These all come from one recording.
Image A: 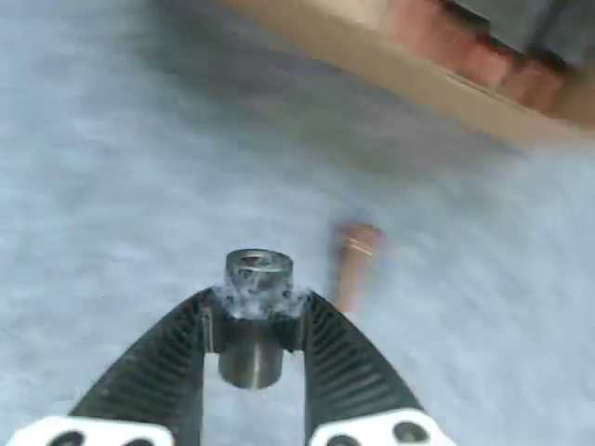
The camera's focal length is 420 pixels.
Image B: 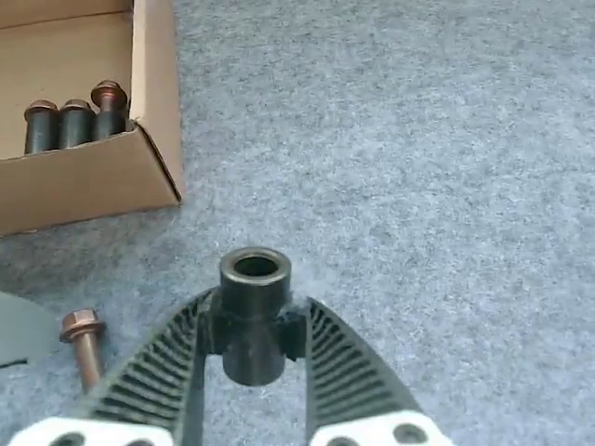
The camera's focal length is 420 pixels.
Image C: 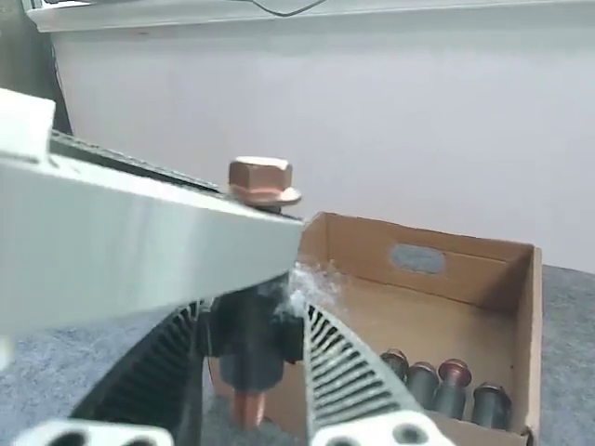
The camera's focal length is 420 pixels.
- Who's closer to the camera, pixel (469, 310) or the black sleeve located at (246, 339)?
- The black sleeve located at (246, 339)
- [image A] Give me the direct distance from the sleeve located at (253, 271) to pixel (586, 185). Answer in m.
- About 0.155 metres
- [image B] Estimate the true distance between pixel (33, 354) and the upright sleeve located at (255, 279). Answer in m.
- About 0.149 metres
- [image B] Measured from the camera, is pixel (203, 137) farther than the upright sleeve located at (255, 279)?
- Yes
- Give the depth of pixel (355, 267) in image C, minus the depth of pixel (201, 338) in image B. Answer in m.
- 0.312 metres
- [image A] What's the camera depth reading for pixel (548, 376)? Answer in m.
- About 0.194 metres
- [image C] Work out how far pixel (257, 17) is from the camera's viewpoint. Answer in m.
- About 0.478 metres
